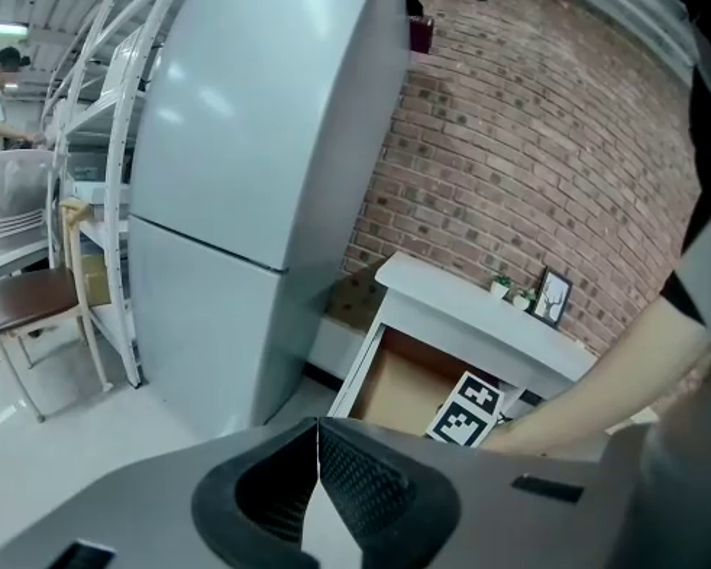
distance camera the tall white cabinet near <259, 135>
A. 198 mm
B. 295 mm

B

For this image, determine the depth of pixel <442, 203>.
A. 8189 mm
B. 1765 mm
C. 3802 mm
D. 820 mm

D

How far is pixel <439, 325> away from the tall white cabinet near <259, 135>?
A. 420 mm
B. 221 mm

A

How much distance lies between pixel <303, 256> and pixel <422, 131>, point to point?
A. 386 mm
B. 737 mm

B

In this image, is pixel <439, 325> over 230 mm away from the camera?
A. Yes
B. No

A

